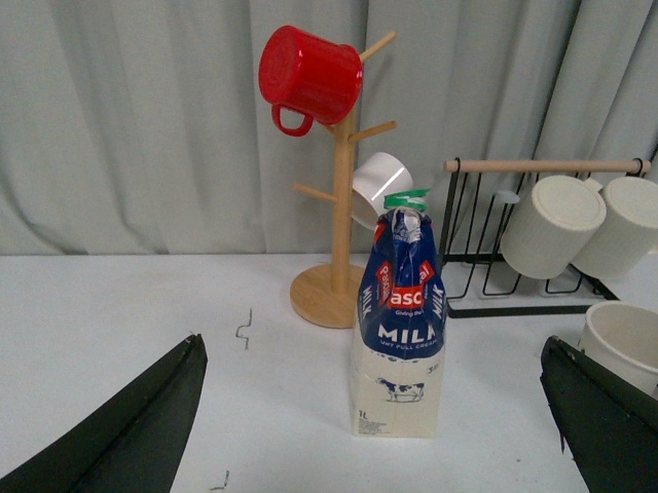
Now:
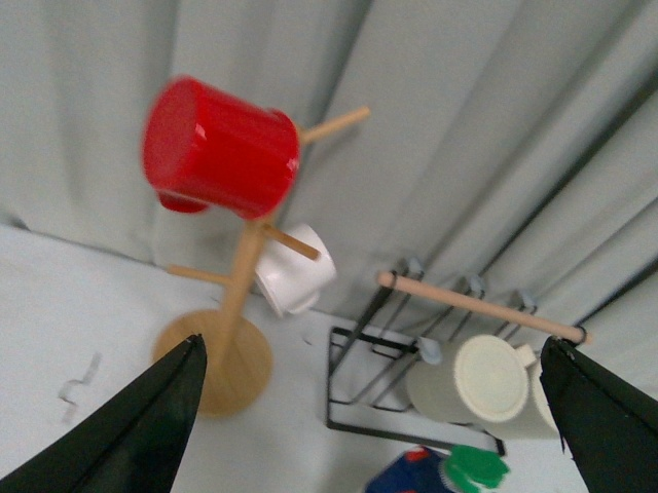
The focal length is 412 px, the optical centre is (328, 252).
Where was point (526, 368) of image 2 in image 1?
[597, 191]
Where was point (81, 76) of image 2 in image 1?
[196, 97]
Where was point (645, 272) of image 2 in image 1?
out of view
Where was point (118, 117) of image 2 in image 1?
[224, 121]
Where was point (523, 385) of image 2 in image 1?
[600, 201]
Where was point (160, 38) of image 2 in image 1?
[242, 50]
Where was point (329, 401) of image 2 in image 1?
[444, 298]
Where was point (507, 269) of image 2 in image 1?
[551, 142]
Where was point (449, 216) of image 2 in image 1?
[485, 111]
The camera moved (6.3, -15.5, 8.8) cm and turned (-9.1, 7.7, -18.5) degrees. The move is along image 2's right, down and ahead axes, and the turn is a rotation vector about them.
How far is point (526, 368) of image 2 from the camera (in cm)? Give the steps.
In image 1: (597, 191)
Lens distortion: small
With the camera's turn undone = (597, 191) rotated by (9.1, -7.7, 18.5) degrees = (544, 207)
Disparity in y = 207 − 368 = -161 px
Pixels from centre = 207 − 252 = -45 px
Depth = (focal length × move down − pixels from centre × move ahead) ÷ disparity = (412 × (-15.5) − (-45) × 8.8) ÷ (-161) = (-6386 − (-396)) ÷ (-161) = -5990 ÷ (-161) = 37.2 cm
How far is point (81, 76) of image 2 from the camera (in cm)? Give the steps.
In image 1: (196, 97)
Lens distortion: small
With the camera's turn undone = (196, 97) rotated by (9.1, -7.7, 18.5) degrees = (195, -42)
Disparity in y = -42 − 76 = -118 px
Pixels from centre = -42 − 252 = -294 px
Depth = (focal length × move down − pixels from centre × move ahead) ÷ disparity = (412 × (-15.5) − (-294) × 8.8) ÷ (-118) = (-6386 − (-2587.2)) ÷ (-118) = -3798.8 ÷ (-118) = 32.2 cm
